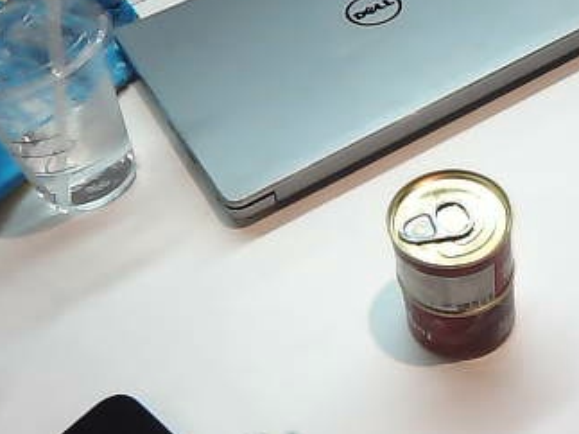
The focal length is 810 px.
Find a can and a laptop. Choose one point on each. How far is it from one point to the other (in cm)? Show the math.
Can: at (450, 219), depth ~ 35.2 cm
Laptop: at (311, 63), depth ~ 53.4 cm
Gap across the image ~ 11.1 cm
Depth gap = 53.4 - 35.2 = 18.2 cm
Distance = sqrt(gap across the image**2 + depth gap**2) = sqrt(11.1**2 + 18.2**2) = 21.3 cm
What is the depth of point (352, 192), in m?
0.47
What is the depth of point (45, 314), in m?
0.44
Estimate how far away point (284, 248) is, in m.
0.45
